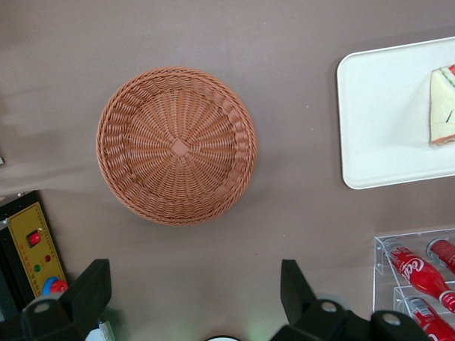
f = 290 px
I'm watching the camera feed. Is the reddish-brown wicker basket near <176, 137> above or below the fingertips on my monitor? Above.
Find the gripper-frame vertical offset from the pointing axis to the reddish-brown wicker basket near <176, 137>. Up 2.0 in.
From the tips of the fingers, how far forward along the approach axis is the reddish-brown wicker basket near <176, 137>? Roughly 16.4 in.
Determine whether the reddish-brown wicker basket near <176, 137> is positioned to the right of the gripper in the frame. No.
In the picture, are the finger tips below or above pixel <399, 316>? Above.
